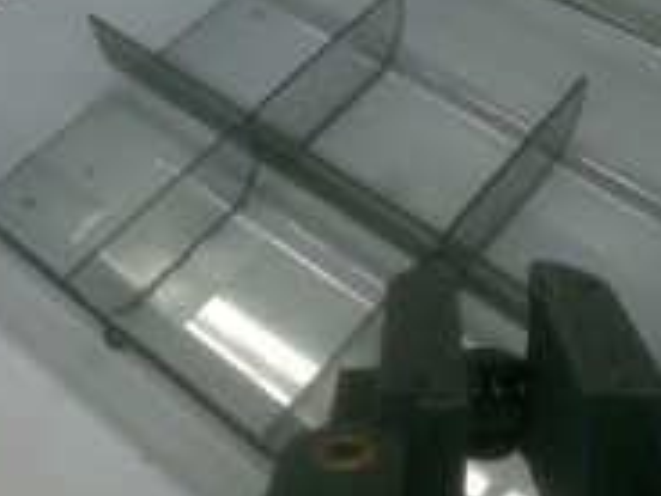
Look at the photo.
Of the surface at (519, 465) and the surface at (134, 152), which is a longer way from the camera?
The more distant is the surface at (134, 152).
The surface at (361, 249) — depth in cm?
19.8 cm.
What's the distance from my viewpoint to the surface at (41, 217) in cm?
It's 21.7 cm away.
Please tell me the depth of the surface at (264, 350) as seen from the camera. Measure in cm.
Around 18.8 cm.
The surface at (116, 246) — depth in cm?
Roughly 20.7 cm.
What's the camera's distance to the surface at (501, 48) in cm?
About 22.9 cm.
